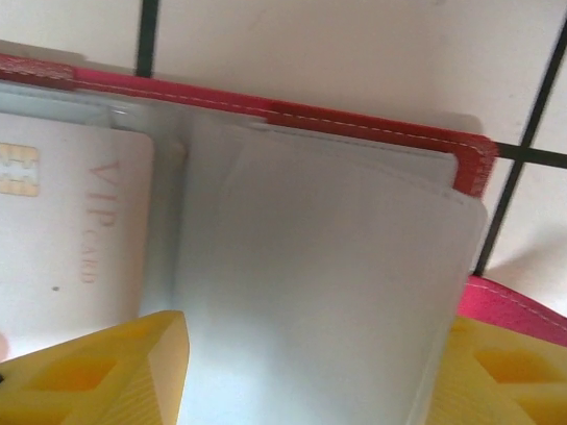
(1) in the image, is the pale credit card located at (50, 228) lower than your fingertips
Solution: No.
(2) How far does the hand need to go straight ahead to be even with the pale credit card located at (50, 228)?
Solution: 0.4 inches.
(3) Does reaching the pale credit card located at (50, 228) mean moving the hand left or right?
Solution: Left.
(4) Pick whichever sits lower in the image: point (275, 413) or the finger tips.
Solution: Point (275, 413).
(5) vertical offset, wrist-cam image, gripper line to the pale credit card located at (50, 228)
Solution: Up 0.9 inches.
